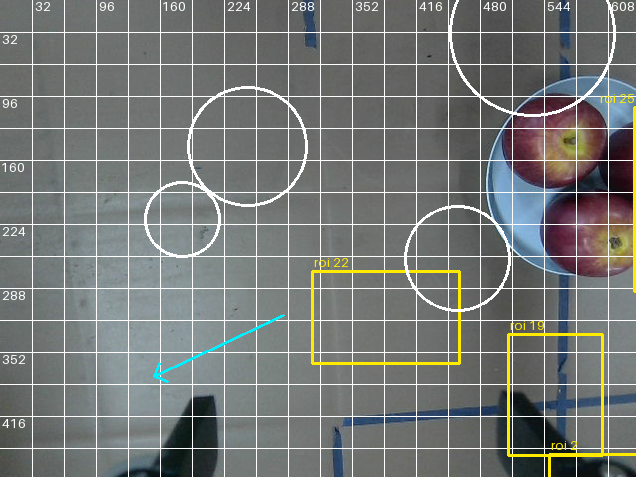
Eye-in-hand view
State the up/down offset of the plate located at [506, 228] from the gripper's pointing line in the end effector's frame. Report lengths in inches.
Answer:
1.6 inches up
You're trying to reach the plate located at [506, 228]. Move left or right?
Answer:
right
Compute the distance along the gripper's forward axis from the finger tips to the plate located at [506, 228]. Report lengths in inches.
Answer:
11.3 inches
